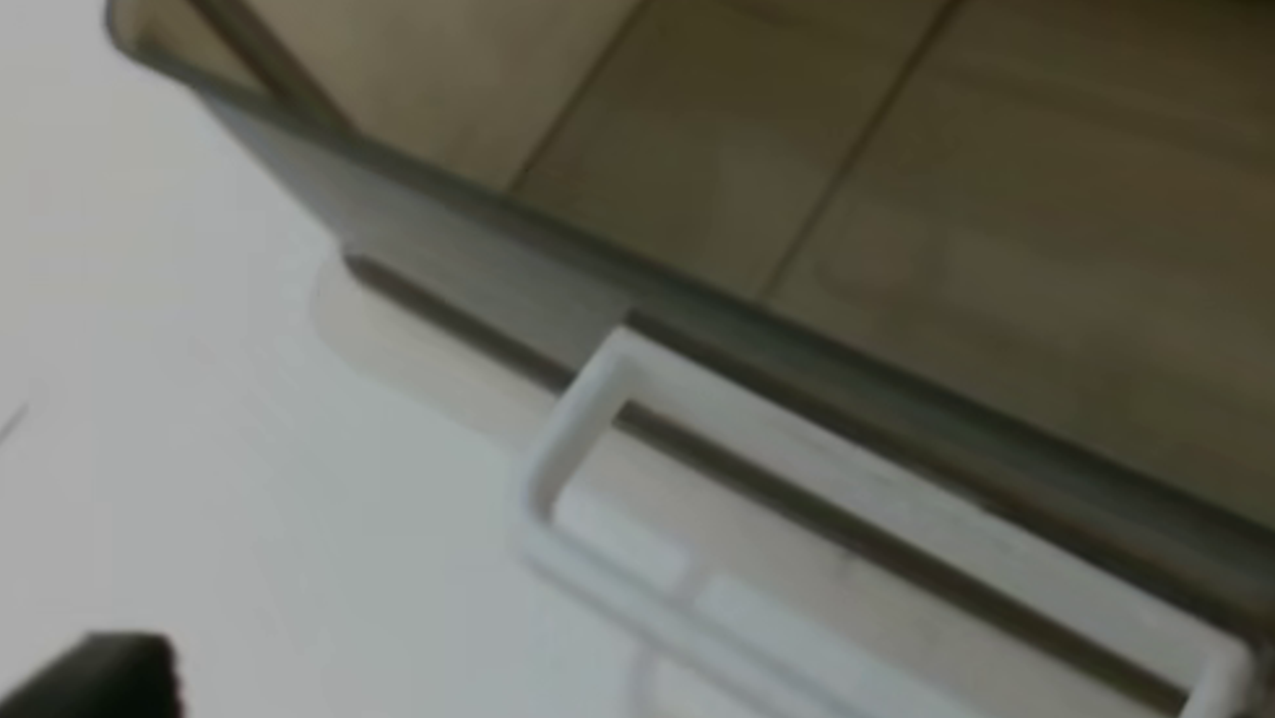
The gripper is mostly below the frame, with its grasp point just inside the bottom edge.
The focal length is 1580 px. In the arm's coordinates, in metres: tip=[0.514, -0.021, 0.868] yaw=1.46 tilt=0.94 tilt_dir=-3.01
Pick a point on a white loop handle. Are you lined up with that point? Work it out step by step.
White loop handle: at (862, 643)
Spot straight below the gripper: below the image
Gap right in the image ≈ -0.021 m
Gap up in the image ≈ 0.054 m
Image right, in the arm's axes = (cos(yaw), sin(yaw)) = (cos(1.46), sin(1.46)) = (0.111, 0.994)
Image up, in the arm's axes = (-sin(yaw), cos(yaw)) = (-0.994, 0.111)
Move = gap right * image right + gap up * image up = -0.021 * (0.111, 0.994) + 0.054 * (-0.994, 0.111) = (-0.056, -0.015) m
New position = tip + move = (0.514, -0.021) + (-0.056, -0.015) = (0.458, -0.036) m
Length of the move = sqrt((-0.056)^2 + (-0.015)^2) = 0.058 m
Lined up (within 0.02 m)? 0.058 >= 0.02, so no
